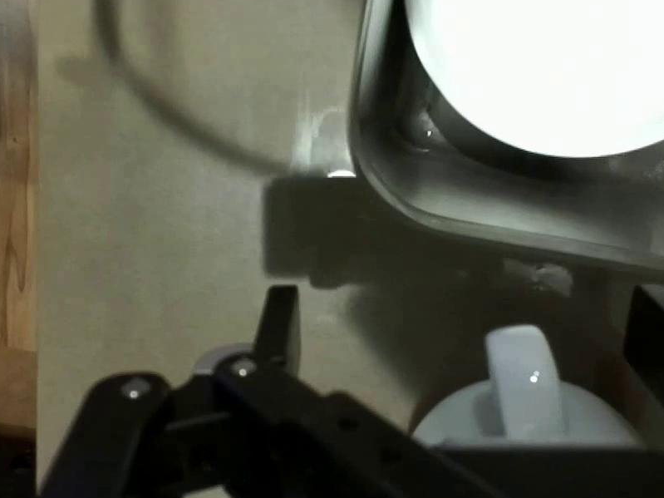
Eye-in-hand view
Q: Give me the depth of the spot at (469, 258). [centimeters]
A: It's 18.2 centimeters away.
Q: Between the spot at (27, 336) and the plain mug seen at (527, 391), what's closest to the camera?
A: The plain mug seen at (527, 391).
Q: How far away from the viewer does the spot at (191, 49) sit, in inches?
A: I'd estimate 6.9 inches.
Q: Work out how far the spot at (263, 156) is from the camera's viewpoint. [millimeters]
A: 182 millimeters.
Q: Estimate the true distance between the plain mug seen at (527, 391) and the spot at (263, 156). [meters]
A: About 0.099 meters.
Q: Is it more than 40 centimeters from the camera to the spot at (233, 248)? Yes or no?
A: No.
